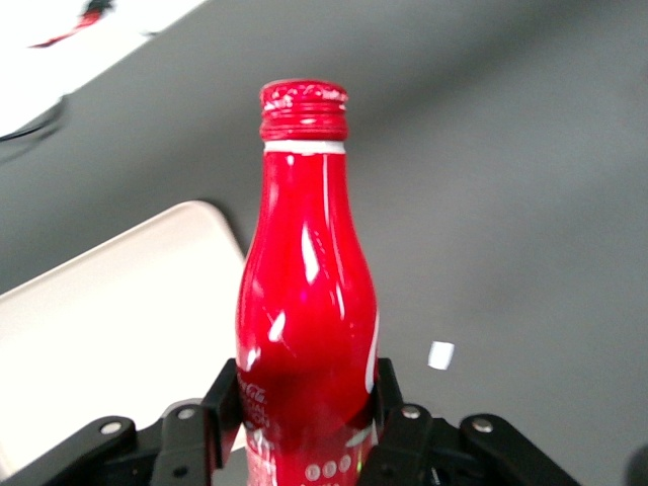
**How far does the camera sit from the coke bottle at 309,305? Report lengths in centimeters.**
Estimated at 11.9 cm.

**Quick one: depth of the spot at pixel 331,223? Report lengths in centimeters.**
12.1 cm from the camera.

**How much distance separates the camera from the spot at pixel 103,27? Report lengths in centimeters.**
The spot at pixel 103,27 sits about 38.6 cm away.

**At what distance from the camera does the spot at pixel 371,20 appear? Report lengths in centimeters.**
Maybe 36.7 cm.

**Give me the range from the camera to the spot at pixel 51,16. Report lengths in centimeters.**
Somewhere near 38.7 cm.

